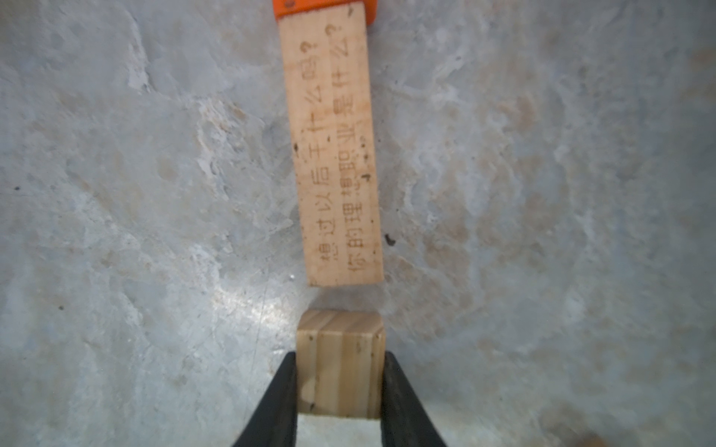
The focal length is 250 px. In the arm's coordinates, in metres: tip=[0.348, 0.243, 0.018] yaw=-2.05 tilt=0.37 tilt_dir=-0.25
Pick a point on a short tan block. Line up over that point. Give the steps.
Short tan block: at (339, 339)
Going straight down, the gripper lands at: (343, 366)
Error right in the picture ≈ -0.001 m
Error up in the picture ≈ 0.015 m
Picture right, in the arm's axes = (cos(yaw), sin(yaw)) = (cos(-2.05), sin(-2.05)) = (-0.461, -0.887)
Picture up, in the arm's axes = (-sin(yaw), cos(yaw)) = (0.887, -0.461)
Move = error right × picture right + error up × picture up = -0.001 × (-0.461, -0.887) + 0.015 × (0.887, -0.461) = (0.014, -0.006) m
Goal = tip + move = (0.348, 0.243) + (0.014, -0.006) = (0.362, 0.237) m
Length of the move = √(0.014² + (-0.006)²) = 0.015 m
Lined up before the move (within 0.02 m)? 0.015 < 0.02, so yes
